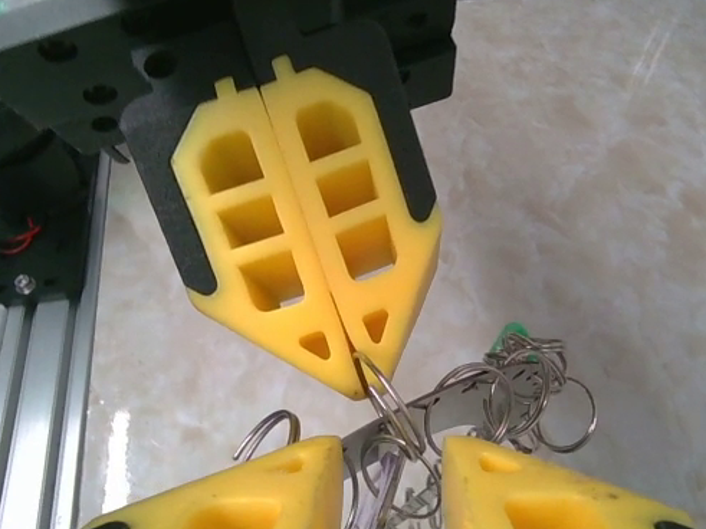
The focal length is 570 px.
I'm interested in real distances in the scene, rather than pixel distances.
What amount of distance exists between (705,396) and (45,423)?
438 millimetres

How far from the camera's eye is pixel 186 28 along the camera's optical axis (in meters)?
0.112

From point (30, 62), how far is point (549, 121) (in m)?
0.507

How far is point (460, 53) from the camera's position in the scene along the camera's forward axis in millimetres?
600

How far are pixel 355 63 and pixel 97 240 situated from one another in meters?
0.402

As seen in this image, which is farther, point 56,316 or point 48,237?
point 48,237

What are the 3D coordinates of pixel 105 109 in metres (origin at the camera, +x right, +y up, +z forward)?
(-0.055, 0.035, 0.129)

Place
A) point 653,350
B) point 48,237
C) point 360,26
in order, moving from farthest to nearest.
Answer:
point 48,237
point 653,350
point 360,26

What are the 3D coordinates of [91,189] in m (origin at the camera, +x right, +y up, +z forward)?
(-0.214, 0.062, 0.475)

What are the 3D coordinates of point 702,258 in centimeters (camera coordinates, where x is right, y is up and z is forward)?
(28.6, 0.5, 44.3)

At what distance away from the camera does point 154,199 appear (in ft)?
0.357

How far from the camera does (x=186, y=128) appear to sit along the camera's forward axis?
4.27 inches

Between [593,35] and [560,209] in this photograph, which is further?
[593,35]

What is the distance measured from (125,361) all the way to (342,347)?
0.324 m

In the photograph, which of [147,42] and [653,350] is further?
[653,350]

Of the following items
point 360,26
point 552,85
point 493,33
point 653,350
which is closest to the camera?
point 360,26

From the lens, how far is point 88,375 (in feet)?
1.277

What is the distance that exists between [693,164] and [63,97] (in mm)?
542

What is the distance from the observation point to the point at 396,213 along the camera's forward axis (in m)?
0.109

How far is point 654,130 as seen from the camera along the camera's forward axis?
0.532 meters

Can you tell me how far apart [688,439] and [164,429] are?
34.0 cm

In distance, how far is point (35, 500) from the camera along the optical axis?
0.343m

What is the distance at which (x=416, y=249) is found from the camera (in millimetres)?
110
